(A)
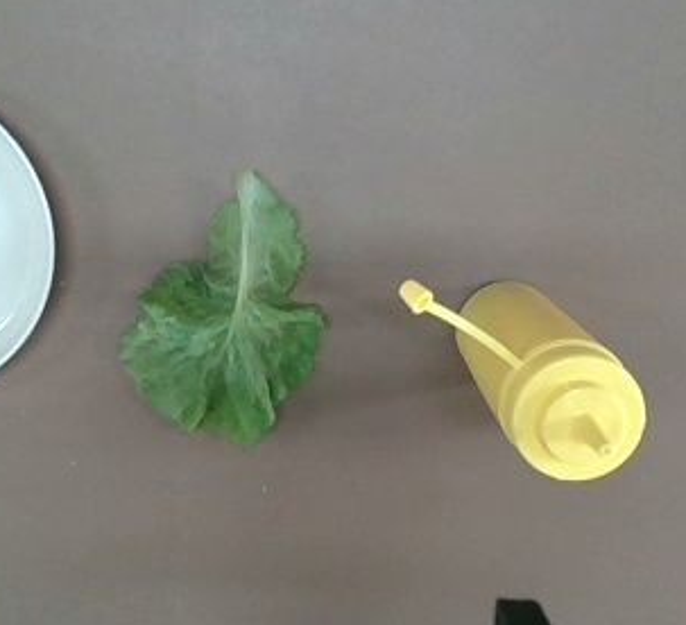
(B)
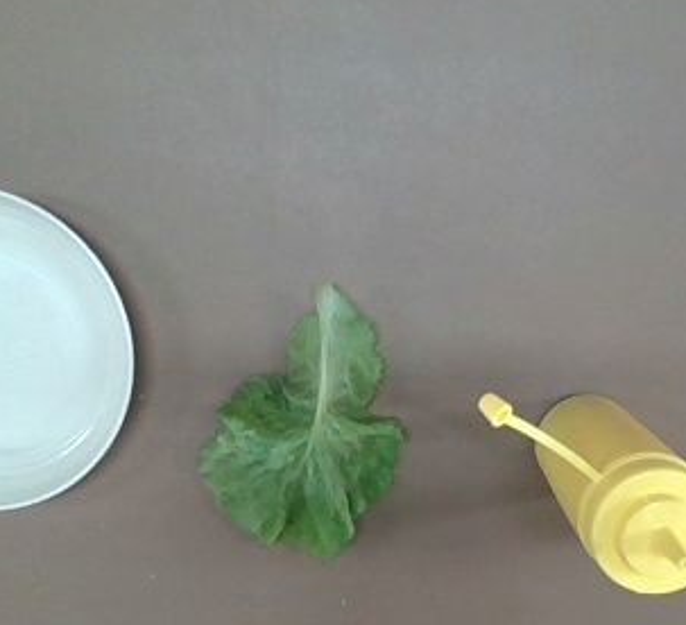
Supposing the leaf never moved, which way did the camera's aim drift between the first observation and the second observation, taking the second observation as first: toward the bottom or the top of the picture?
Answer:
The bottom
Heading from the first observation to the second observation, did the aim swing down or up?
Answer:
Up
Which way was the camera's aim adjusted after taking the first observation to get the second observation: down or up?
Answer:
Up
